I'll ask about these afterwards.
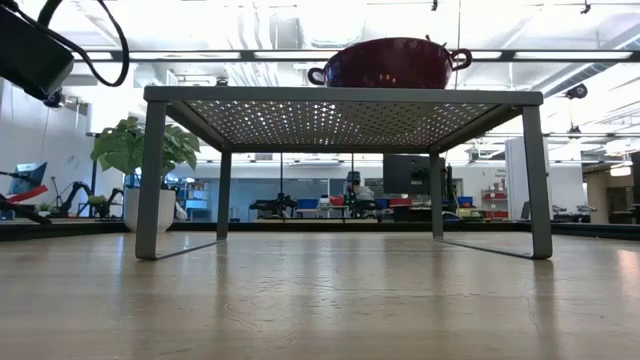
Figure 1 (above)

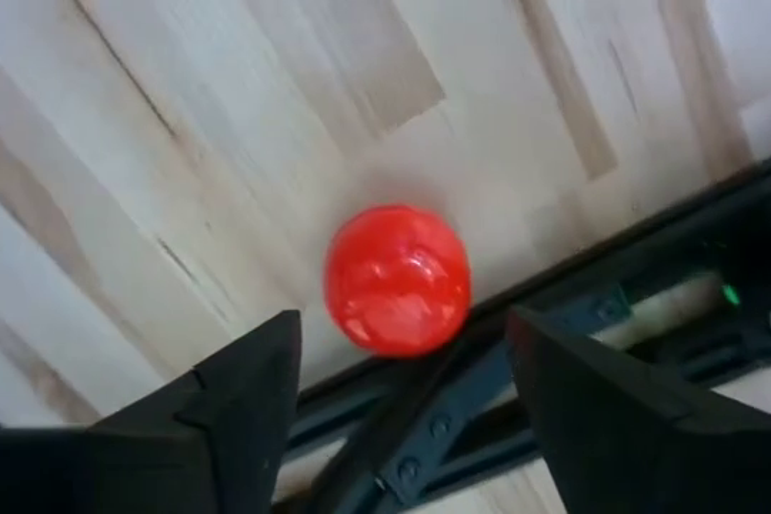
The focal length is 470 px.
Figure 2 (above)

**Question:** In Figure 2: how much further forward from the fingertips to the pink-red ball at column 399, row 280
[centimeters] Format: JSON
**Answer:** {"result_cm": 4.0}

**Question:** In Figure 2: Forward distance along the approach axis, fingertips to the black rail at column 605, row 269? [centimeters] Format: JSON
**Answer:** {"result_cm": 5.8}

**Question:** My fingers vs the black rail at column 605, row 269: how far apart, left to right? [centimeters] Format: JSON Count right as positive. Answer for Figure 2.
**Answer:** {"right_cm": 7.3}

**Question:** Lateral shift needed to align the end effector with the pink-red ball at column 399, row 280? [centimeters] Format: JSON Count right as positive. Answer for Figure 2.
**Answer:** {"right_cm": -0.2}

